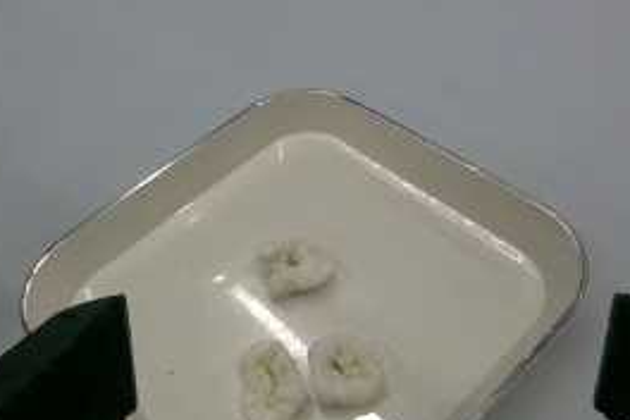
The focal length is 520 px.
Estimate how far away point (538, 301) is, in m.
0.167
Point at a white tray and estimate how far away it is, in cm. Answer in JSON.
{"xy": [456, 285], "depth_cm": 17.6}
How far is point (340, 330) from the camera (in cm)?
17.3
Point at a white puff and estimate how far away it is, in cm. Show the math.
Location: (273, 399)
Edge pixels: (241, 399), (296, 371)
Apparent size = √((296 - 241)² + (399 - 371)²) = 62 px
True size ≈ 1.9 cm
Depth = focal length · true size / apparent size = 520 · 1.9 / 62 = 15.9 cm
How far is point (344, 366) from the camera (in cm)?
15.6
